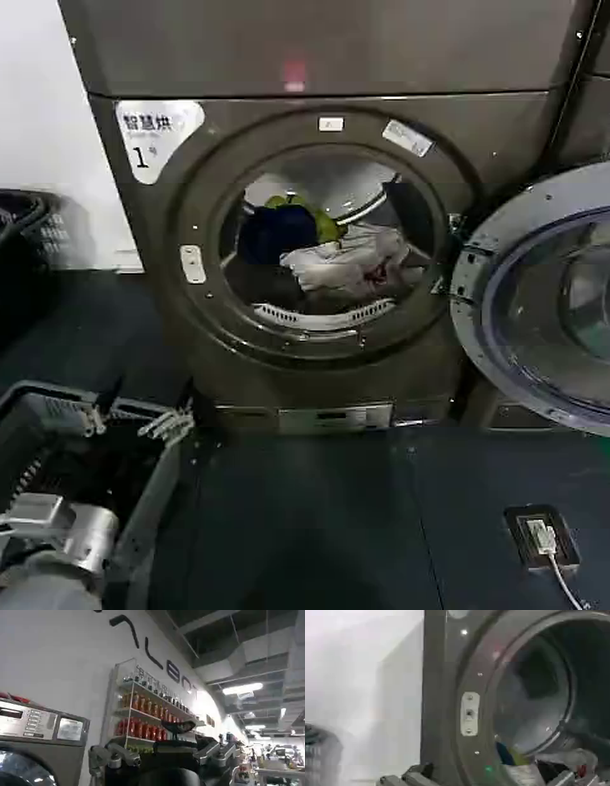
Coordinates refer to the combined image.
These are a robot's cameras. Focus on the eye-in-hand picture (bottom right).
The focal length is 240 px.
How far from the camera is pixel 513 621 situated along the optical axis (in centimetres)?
16.4

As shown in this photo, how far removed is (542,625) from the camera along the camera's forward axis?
6.65 inches

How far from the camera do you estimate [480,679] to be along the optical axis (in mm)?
164

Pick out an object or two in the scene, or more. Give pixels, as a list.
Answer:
- clothes (519,756)

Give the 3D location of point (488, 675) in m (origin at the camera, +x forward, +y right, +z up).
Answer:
(0.164, 0.022, 0.016)

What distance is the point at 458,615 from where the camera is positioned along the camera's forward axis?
0.15m

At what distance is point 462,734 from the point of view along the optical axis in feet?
0.58

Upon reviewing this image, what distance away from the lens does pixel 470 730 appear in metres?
0.18

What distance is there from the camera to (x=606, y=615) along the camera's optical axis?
0.600ft

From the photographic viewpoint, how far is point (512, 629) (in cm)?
16.5
